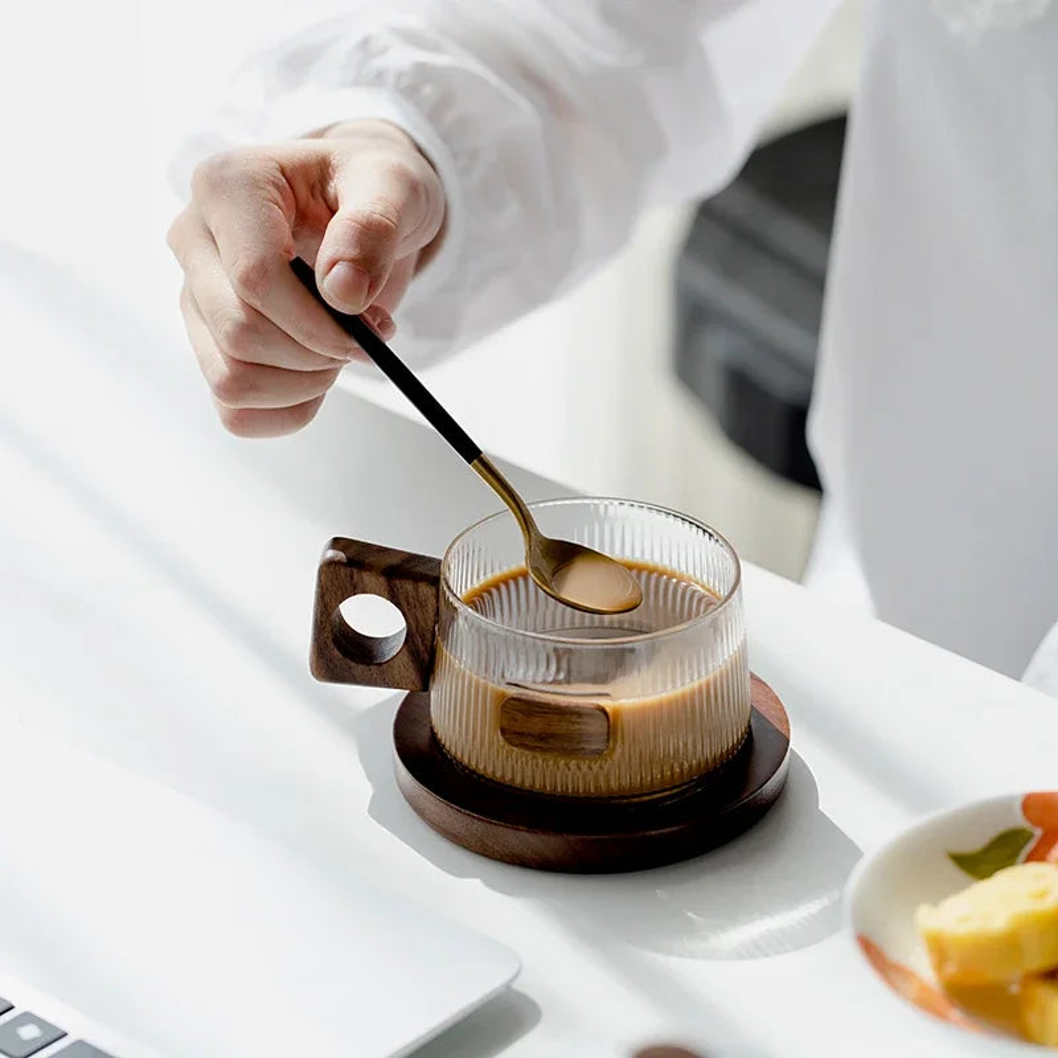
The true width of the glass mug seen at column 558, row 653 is eight centimetres.
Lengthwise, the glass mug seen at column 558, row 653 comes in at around twelve centimetres.
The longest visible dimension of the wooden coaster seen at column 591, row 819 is ten centimetres.
